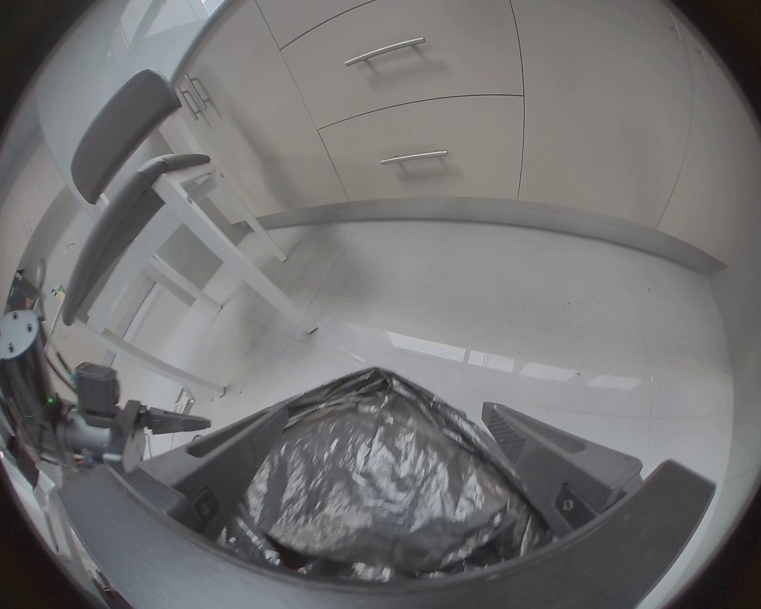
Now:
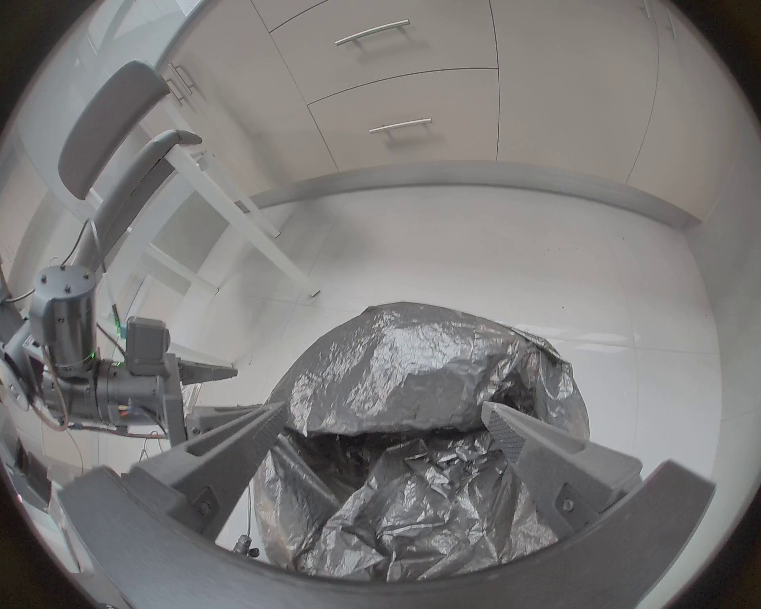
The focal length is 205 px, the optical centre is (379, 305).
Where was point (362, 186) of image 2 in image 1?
[373, 216]
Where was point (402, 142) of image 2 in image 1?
[415, 174]
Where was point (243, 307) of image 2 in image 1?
[241, 332]
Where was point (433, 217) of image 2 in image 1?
[444, 257]
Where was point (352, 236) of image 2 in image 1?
[357, 271]
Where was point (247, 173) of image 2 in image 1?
[260, 193]
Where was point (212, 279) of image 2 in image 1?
[217, 296]
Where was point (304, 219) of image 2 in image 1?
[312, 246]
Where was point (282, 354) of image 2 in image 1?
[272, 390]
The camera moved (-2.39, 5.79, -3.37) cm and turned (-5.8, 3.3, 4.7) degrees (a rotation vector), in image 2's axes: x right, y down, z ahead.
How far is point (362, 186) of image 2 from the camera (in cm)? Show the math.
In image 1: (373, 216)
Lens distortion: too large to triangulate
Depth by eye ~ 67.9 cm
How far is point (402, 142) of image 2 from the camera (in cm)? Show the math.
In image 1: (415, 174)
Lens distortion: too large to triangulate
Depth by eye ~ 44.6 cm
